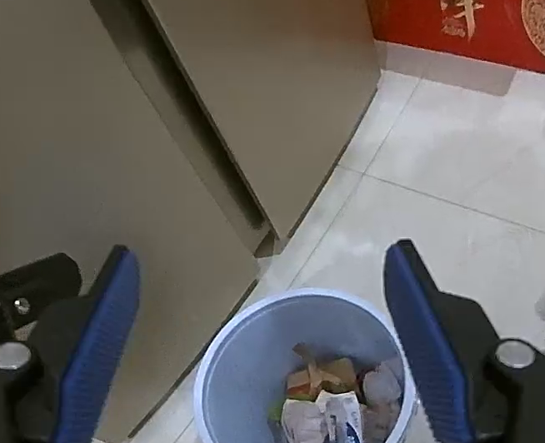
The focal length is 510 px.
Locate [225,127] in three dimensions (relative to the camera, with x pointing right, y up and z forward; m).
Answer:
(-0.066, 0.130, 0.706)

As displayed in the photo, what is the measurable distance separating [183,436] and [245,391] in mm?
227

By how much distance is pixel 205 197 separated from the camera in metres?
0.732

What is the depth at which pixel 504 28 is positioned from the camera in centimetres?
94.0

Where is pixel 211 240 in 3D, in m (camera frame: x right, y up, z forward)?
(-0.092, -0.029, 0.779)

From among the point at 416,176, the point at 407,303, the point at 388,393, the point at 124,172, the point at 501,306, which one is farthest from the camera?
the point at 416,176

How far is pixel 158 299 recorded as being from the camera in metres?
0.731

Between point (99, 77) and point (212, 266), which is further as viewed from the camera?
point (212, 266)

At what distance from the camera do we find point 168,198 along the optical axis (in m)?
0.674

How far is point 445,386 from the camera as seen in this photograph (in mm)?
82

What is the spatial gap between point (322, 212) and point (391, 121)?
0.827ft

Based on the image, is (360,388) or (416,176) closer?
(360,388)

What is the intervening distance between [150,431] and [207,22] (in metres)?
0.673

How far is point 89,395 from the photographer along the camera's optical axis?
8.5 cm

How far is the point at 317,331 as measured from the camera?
67.6 centimetres

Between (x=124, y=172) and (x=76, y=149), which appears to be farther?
(x=124, y=172)

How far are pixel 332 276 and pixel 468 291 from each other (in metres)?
0.238

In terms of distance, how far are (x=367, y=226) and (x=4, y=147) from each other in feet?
2.138

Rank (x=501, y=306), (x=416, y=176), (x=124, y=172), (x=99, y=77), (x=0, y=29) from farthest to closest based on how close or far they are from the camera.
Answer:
(x=416, y=176) → (x=501, y=306) → (x=124, y=172) → (x=99, y=77) → (x=0, y=29)

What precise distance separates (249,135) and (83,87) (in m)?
0.303

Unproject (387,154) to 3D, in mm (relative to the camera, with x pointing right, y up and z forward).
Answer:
(230, 130, 1004)

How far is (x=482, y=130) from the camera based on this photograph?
3.147 feet

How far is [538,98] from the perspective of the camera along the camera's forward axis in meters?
0.948
